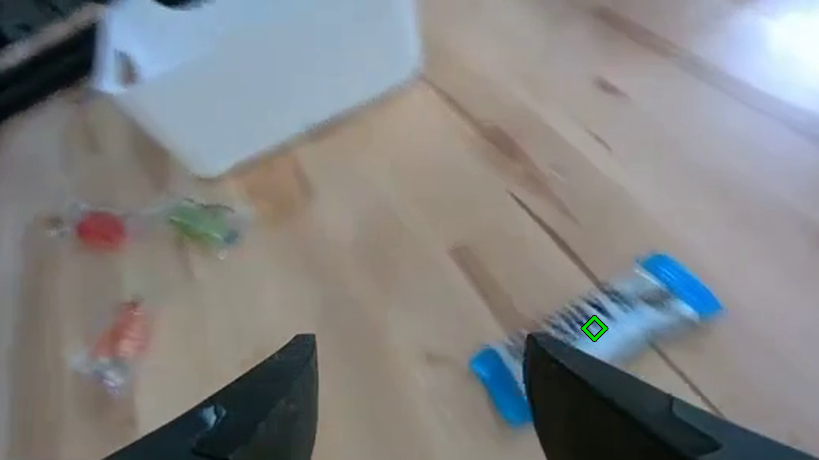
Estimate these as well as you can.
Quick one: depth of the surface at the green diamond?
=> 19.7 centimeters
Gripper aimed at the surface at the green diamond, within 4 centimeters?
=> no
